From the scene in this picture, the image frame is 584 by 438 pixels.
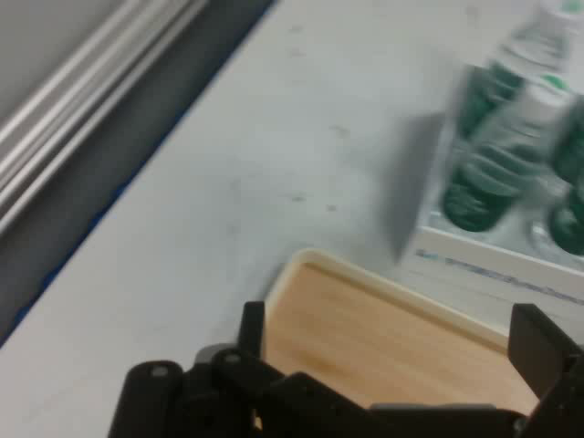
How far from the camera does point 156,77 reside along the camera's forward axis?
63.8 cm

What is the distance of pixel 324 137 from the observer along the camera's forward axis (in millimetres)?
592

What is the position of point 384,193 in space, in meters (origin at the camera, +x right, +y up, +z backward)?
(0.094, 0.025, -0.560)

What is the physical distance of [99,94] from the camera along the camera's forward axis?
579 millimetres

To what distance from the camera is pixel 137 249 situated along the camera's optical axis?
1.711 ft

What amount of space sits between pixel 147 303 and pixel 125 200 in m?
0.112

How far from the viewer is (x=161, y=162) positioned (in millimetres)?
569

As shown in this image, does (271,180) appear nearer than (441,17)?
Yes

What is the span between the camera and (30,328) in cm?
48.1

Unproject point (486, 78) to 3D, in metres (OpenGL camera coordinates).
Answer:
(0.166, 0.120, -0.476)

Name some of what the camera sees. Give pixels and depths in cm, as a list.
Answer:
- bottles [493,172]: 44.4 cm

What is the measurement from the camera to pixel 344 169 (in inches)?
22.56

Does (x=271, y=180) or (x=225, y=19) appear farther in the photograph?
(x=225, y=19)

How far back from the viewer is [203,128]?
0.592 meters

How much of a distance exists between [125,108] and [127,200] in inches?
4.98

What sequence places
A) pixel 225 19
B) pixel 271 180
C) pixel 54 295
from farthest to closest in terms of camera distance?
pixel 225 19 → pixel 271 180 → pixel 54 295

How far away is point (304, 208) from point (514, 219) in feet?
0.652

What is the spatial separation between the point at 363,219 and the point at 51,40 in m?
0.359
